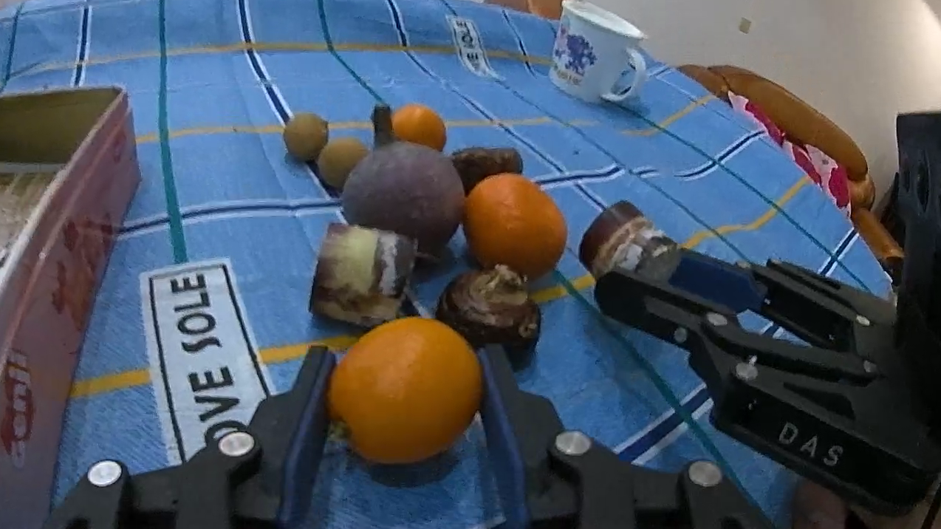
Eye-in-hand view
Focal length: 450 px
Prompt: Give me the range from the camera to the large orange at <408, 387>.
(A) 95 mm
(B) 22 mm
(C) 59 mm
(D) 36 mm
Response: A

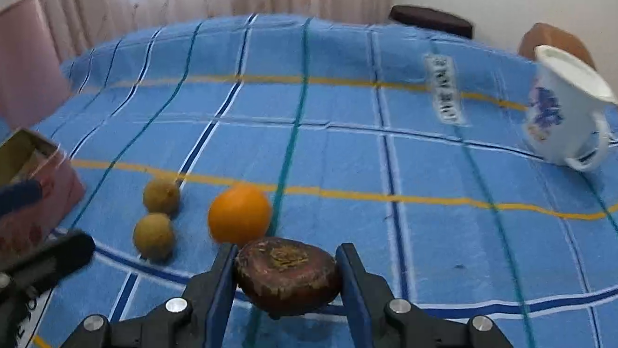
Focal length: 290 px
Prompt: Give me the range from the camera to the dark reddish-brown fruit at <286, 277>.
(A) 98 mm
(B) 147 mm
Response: A

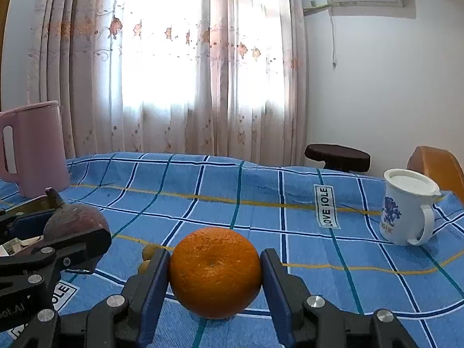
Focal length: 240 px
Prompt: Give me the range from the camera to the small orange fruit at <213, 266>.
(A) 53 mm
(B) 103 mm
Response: B

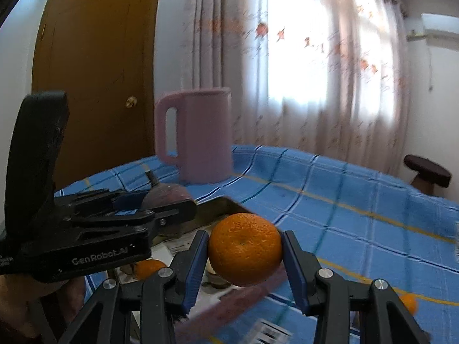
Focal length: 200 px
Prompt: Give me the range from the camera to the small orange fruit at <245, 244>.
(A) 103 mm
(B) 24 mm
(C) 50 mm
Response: A

